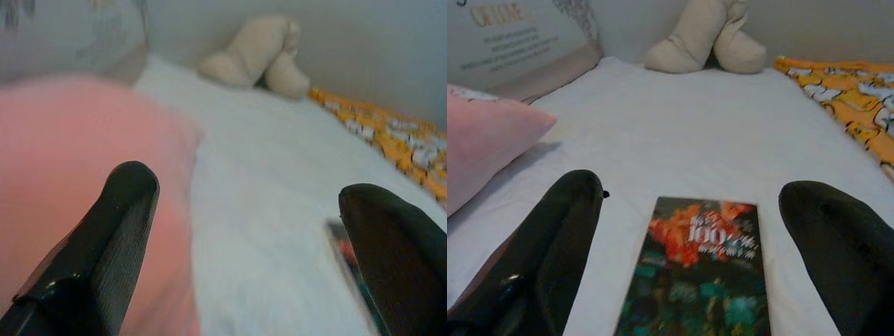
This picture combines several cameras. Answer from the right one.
sensor-to-grey patterned cushion seen at [513, 39] distance (m): 0.755
the spot at pixel [660, 259] camera distance (m): 0.318
camera-to-spot at pixel [745, 210] distance (m): 0.391
